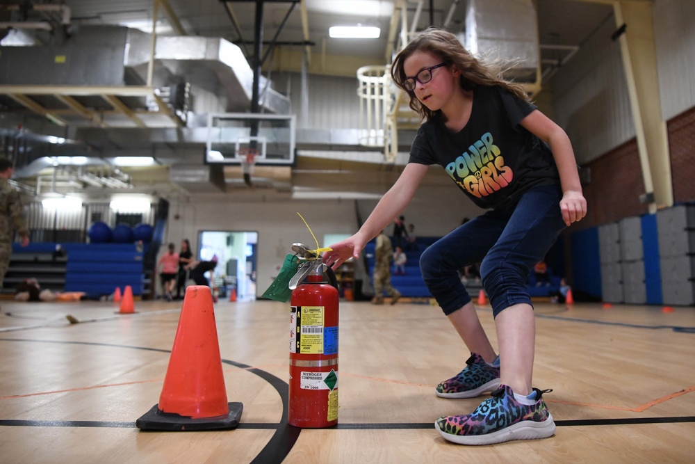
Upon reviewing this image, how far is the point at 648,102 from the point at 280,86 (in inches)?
367

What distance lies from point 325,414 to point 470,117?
0.97m

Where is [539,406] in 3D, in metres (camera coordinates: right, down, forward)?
(0.48, 0.43, 1.14)

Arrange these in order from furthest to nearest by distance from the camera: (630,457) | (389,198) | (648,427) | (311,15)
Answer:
(311,15)
(389,198)
(648,427)
(630,457)

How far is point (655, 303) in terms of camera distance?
9.19 metres

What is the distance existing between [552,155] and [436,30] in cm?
53

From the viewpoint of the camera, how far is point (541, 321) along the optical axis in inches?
201

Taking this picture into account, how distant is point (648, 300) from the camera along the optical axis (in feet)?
30.5

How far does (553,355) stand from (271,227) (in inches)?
505

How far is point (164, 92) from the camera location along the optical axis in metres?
10.2

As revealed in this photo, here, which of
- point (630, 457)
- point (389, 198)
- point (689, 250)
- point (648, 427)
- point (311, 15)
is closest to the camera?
point (630, 457)

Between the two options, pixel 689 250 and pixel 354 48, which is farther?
pixel 354 48

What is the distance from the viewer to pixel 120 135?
11625mm

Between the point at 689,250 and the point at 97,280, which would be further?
the point at 97,280

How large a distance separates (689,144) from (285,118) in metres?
7.76

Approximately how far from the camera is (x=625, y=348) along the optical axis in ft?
9.10

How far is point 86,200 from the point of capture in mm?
15336

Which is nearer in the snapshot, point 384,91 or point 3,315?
point 3,315

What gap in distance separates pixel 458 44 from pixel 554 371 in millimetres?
1451

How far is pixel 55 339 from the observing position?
317 cm

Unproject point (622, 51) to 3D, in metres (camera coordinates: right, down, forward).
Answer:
(5.50, -3.60, 9.20)

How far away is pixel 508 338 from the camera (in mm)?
1188

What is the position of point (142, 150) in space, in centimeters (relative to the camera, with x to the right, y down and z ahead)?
(-544, -215, 1218)
